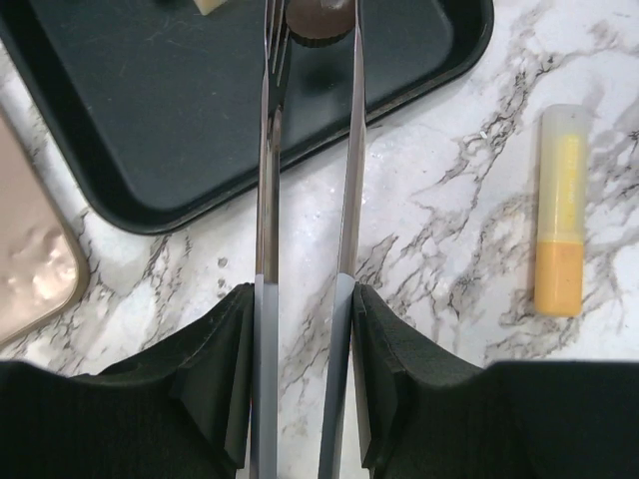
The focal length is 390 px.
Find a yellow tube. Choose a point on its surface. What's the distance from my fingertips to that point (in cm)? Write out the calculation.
Where the fingertips would meet: pixel (305, 294), depth ≈ 14.9 cm
Yellow tube: pixel (559, 210), depth ≈ 21.3 cm
Ahead = object depth - fingertip depth = 21.3 - 14.9 = 6.4 cm
Right of the fingertips ≈ 13.7 cm
Down from the fingertips ≈ -3.8 cm
Distance = √(ahead² + right² + down²) = √(6.4² + 13.7² + (-3.8)²) = 15.6 cm
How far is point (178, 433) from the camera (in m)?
0.061
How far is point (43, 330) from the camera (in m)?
0.228
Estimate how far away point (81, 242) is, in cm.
22.8
